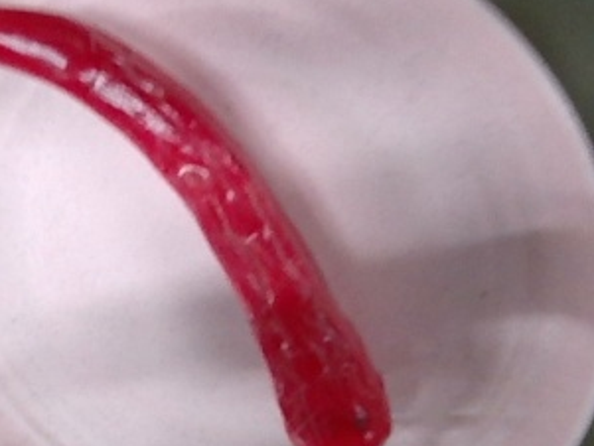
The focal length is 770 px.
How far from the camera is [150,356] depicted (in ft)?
0.74

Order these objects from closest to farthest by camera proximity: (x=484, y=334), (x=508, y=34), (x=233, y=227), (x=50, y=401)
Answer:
1. (x=508, y=34)
2. (x=233, y=227)
3. (x=484, y=334)
4. (x=50, y=401)

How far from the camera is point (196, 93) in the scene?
0.19 m

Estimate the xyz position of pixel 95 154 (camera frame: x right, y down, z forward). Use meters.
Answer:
(-0.054, -0.018, 0.205)

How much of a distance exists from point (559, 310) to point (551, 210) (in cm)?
2.7

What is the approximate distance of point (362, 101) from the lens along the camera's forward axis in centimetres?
18.9

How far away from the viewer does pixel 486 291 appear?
0.20 meters

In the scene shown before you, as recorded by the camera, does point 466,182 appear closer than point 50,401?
Yes

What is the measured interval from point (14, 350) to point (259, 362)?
7.1 cm

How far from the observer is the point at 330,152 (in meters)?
0.20

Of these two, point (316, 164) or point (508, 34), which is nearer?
point (508, 34)

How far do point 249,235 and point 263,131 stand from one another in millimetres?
31

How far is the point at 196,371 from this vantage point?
226mm

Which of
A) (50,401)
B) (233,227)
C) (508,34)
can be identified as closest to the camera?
(508,34)

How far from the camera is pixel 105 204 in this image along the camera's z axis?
0.21 metres

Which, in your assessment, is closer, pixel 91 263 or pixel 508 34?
pixel 508 34

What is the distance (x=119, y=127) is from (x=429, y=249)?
3.34 inches

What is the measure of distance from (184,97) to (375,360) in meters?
0.09

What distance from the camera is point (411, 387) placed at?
21.5 cm

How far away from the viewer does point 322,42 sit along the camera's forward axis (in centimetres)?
18.5

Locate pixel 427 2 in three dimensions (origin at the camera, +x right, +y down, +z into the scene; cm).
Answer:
(2.9, -4.8, 16.5)

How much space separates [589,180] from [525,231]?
0.02m

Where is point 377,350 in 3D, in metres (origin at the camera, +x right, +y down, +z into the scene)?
(0.023, 0.035, 0.213)
